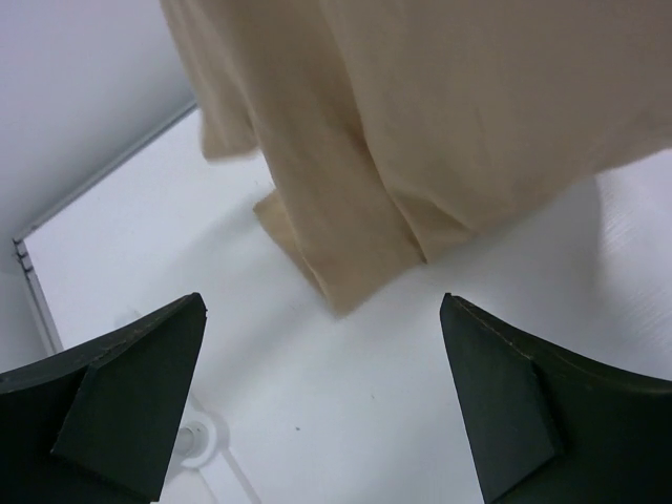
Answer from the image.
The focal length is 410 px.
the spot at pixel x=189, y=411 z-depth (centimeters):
45.0
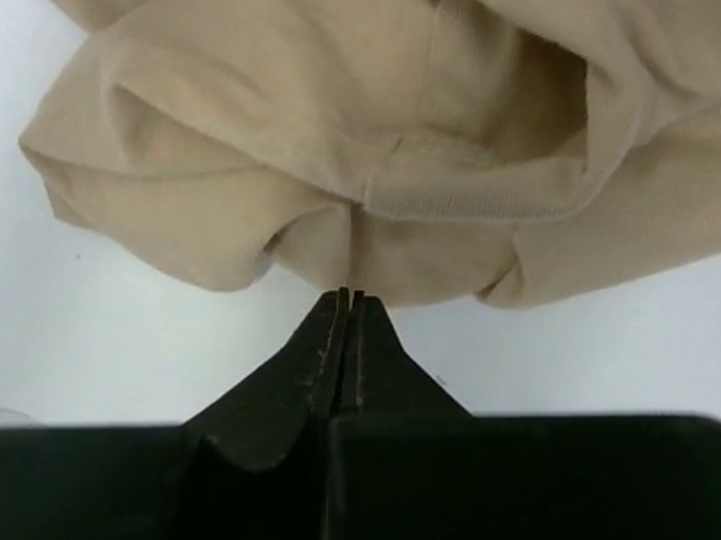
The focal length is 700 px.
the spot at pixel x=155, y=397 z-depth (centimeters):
26.5
